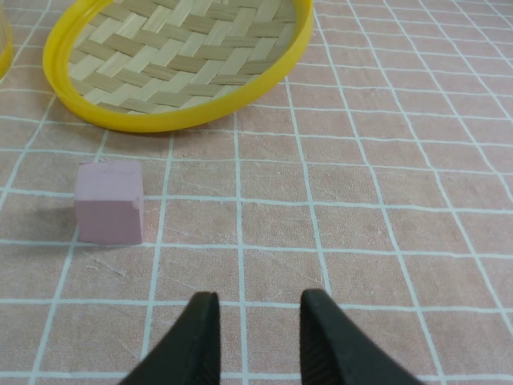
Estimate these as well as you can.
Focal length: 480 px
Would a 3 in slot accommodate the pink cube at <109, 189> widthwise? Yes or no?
yes
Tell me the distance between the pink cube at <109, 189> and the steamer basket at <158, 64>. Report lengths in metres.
around 0.178 m
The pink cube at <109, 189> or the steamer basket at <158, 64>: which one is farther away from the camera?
the steamer basket
